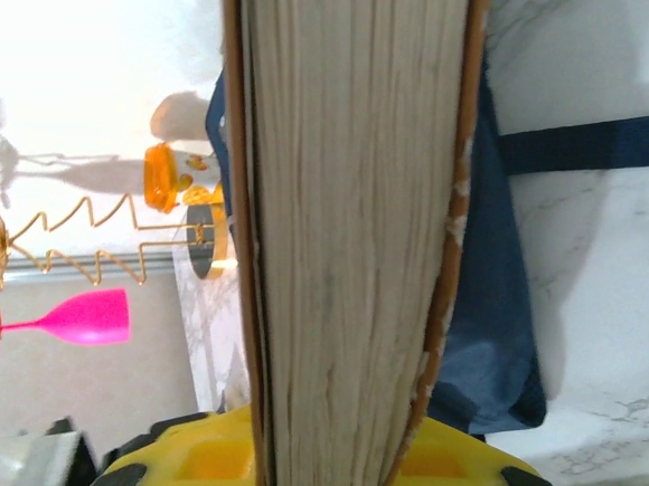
What's the camera's distance to the page block near (x=346, y=236)? Give it in cm. Digits only.
5.7
What is the depth value of the point at (x=165, y=210)? Give it in cm. Digits only.
60.0
How much further from the lens than the point at (x=82, y=28) is the point at (x=148, y=199)? Give it in cm. Digits only.
16.2
Which is closer: the point at (x=632, y=295), the point at (x=160, y=348)?
point at (x=632, y=295)
camera to the point at (x=106, y=413) distance pls
Give it in cm. Digits only.
83.5
